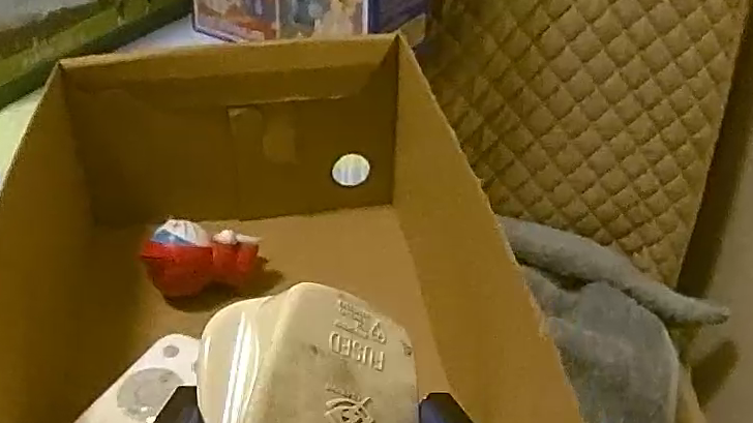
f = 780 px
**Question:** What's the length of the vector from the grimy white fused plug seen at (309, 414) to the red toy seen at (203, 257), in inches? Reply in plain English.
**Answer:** The 3D distance between the grimy white fused plug seen at (309, 414) and the red toy seen at (203, 257) comes to 12.8 inches.

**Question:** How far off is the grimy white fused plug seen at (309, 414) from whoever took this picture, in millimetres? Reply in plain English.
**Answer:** The grimy white fused plug seen at (309, 414) appears at a camera distance of 126 millimetres.

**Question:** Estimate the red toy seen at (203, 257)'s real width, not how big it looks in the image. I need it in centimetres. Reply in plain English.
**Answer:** The span of the red toy seen at (203, 257) from edge to edge is 4.1 centimetres.

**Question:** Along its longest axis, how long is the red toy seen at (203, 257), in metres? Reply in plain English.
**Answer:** The object referred to as the red toy seen at (203, 257) is roughly 0.068 metres long.

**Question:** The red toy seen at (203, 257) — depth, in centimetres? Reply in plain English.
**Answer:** Relative to the camera, the red toy seen at (203, 257) sits at a depth of 44.4 centimetres.

